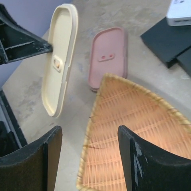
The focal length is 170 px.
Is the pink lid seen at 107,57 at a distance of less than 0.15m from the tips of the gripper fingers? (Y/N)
N
